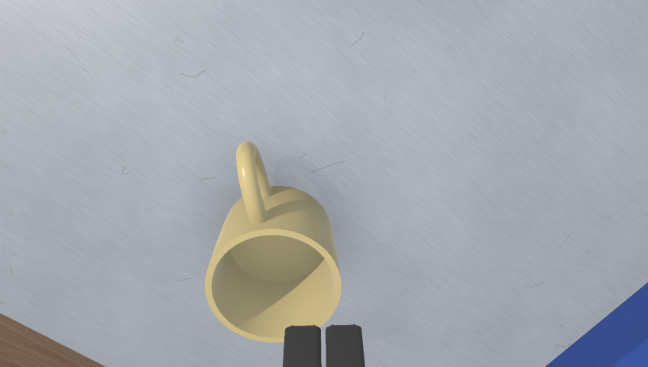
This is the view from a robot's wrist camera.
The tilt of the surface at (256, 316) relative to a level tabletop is 89 deg.
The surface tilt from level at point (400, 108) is 0 deg.
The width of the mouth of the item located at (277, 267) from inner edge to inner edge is 67mm.
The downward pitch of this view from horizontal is 66 deg.
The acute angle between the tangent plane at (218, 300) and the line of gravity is 2 deg.
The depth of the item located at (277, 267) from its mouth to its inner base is 53mm.
